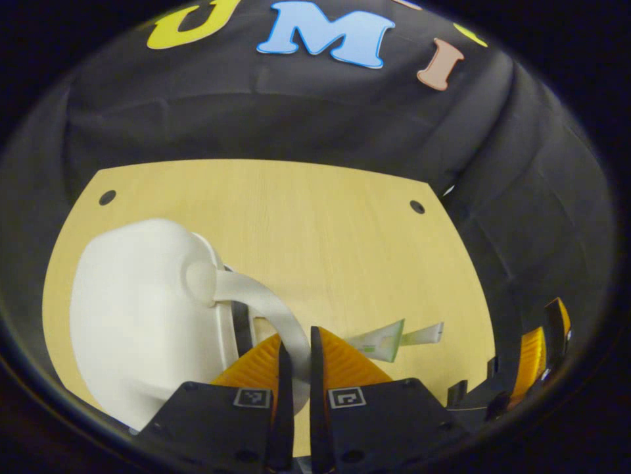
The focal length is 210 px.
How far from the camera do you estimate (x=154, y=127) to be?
1.721 ft

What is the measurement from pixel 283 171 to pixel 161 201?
360 mm

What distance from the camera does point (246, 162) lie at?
0.585 m

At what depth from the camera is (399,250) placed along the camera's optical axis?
1.686ft

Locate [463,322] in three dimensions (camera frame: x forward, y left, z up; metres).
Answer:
(0.425, -0.408, -0.257)

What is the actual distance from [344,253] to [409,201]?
1.210 feet

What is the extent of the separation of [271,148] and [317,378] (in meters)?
0.805

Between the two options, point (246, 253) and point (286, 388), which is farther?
point (246, 253)

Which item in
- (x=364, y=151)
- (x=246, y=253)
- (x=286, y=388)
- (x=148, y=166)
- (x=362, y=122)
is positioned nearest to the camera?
(x=286, y=388)

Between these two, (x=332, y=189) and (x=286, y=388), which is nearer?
(x=286, y=388)

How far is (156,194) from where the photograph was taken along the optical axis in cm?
43.3

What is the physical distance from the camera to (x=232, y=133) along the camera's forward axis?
637 mm

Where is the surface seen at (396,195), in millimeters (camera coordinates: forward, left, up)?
(663, -273, 160)

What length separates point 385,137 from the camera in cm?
71.0

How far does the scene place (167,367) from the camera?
0.071m

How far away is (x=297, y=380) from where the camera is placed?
0.299 feet

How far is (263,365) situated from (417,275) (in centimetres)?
48.5
